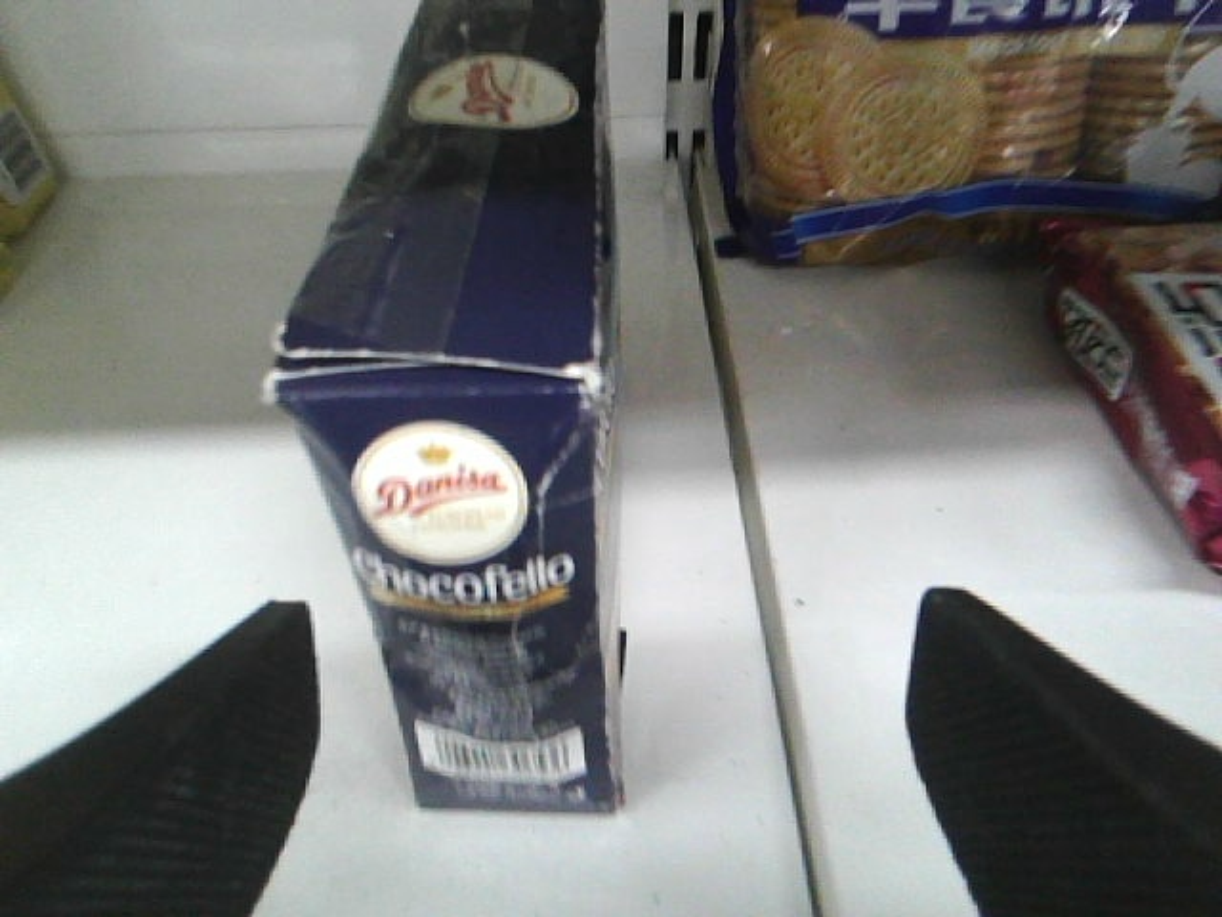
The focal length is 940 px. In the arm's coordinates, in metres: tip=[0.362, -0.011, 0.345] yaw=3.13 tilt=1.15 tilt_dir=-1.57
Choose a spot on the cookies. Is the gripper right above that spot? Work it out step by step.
Cookies: pixel (480, 575)
Spot straight below the gripper: (621, 915)
Gap right in the image ≈ -0.020 m
Gap up in the image ≈ 0.022 m
Image right, in the arm's axes = (cos(yaw), sin(yaw)) = (cos(3.13), sin(3.13)) = (-1.000, 0.012)
Image up, in the arm's axes = (-sin(yaw), cos(yaw)) = (-0.012, -1.000)
Move = gap right × image right + gap up × image up = -0.020 × (-1.000, 0.012) + 0.022 × (-0.012, -1.000) = (0.020, -0.022) m
Goal = tip + move = (0.362, -0.011) + (0.020, -0.022) = (0.382, -0.033) m
Length of the move = √(0.020² + (-0.022)²) = 0.030 m
Lined up (within 0.02 m)? 0.030 ≥ 0.02, so no
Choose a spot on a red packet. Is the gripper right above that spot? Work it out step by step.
Red packet: pixel (1146, 383)
Spot straight below the gripper: (621, 915)
Gap right in the image ≈ 0.137 m
Gap up in the image ≈ 0.117 m
Image right, in the arm's axes = (cos(yaw), sin(yaw)) = (cos(3.13), sin(3.13)) = (-1.000, 0.012)
Image up, in the arm's axes = (-sin(yaw), cos(yaw)) = (-0.012, -1.000)
Move = gap right × image right + gap up × image up = 0.137 × (-1.000, 0.012) + 0.117 × (-0.012, -1.000) = (-0.138, -0.115) m
Goal = tip + move = (0.362, -0.011) + (-0.138, -0.115) = (0.224, -0.126) m
Length of the move = √((-0.138)² + (-0.115)²) = 0.180 m
Lined up (within 0.02 m)? 0.180 ≥ 0.02, so no
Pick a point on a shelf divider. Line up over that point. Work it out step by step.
Shelf divider: pixel (753, 518)
Spot straight below the gripper: (621, 915)
Gap right in the image ≈ 0.038 m
Gap up in the image ≈ 0.103 m
Image right, in the arm's axes = (cos(yaw), sin(yaw)) = (cos(3.13), sin(3.13)) = (-1.000, 0.012)
Image up, in the arm's axes = (-sin(yaw), cos(yaw)) = (-0.012, -1.000)
Move = gap right × image right + gap up × image up = 0.038 × (-1.000, 0.012) + 0.103 × (-0.012, -1.000) = (-0.039, -0.103) m
Goal = tip + move = (0.362, -0.011) + (-0.039, -0.103) = (0.323, -0.114) m
Length of the move = √((-0.039)² + (-0.103)²) = 0.110 m
Lined up before moving (within 0.02 m)? 0.110 ≥ 0.02, so no
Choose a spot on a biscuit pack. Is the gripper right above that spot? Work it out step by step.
Biscuit pack: pixel (917, 115)
Spot straight below the gripper: (621, 915)
Gap right in the image ≈ 0.097 m
Gap up in the image ≈ 0.221 m
Image right, in the arm's axes = (cos(yaw), sin(yaw)) = (cos(3.13), sin(3.13)) = (-1.000, 0.012)
Image up, in the arm's axes = (-sin(yaw), cos(yaw)) = (-0.012, -1.000)
Move = gap right × image right + gap up × image up = 0.097 × (-1.000, 0.012) + 0.221 × (-0.012, -1.000) = (-0.100, -0.220) m
Goal = tip + move = (0.362, -0.011) + (-0.100, -0.220) = (0.262, -0.231) m
Length of the move = √((-0.100)² + (-0.220)²) = 0.242 m
Lined up (within 0.02 m)? 0.242 ≥ 0.02, so no
